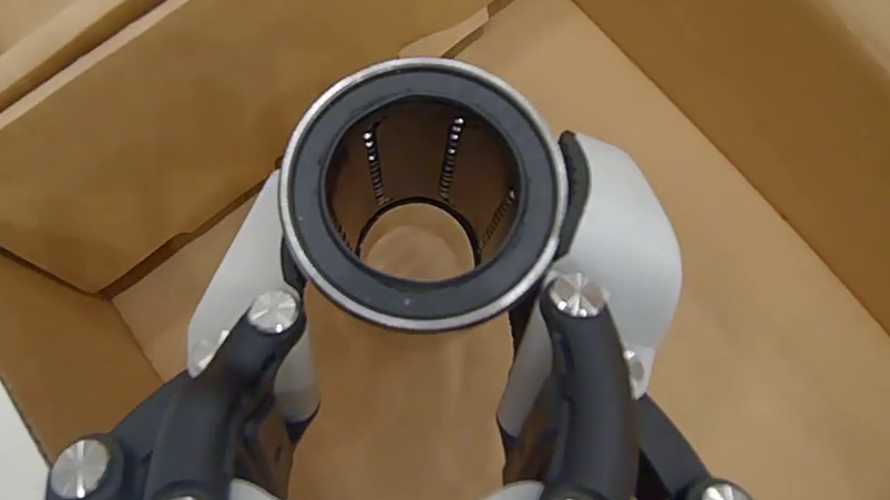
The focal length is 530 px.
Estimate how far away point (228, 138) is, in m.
0.159
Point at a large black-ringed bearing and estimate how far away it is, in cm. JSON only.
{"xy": [377, 134], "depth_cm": 10.5}
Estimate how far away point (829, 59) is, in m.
0.125
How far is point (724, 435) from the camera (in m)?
0.160
